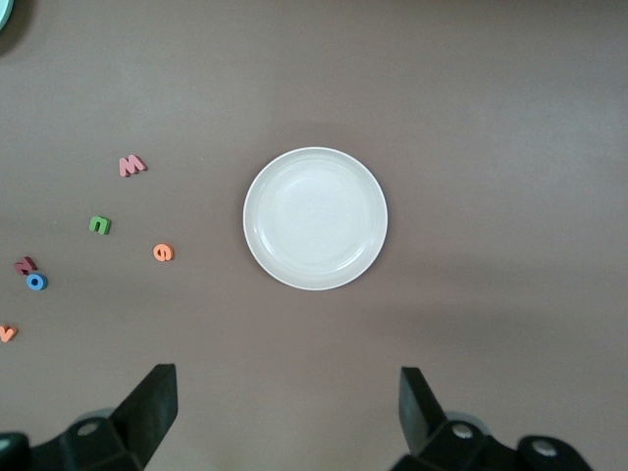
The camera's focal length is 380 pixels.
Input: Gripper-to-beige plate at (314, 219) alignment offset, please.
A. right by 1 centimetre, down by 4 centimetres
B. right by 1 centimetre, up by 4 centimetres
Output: B.
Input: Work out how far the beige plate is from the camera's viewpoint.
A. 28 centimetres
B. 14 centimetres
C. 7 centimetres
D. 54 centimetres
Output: D.
